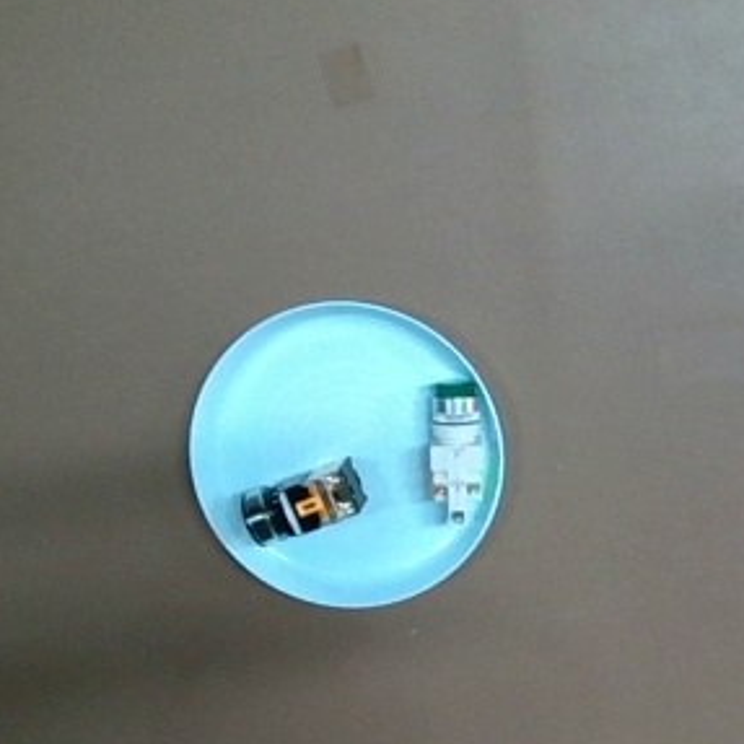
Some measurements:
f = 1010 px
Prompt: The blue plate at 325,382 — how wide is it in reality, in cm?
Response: The true width of the blue plate at 325,382 is 18.5cm.

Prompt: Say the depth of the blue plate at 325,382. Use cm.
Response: In this image, the depth of the blue plate at 325,382 is roughly 59.3cm.

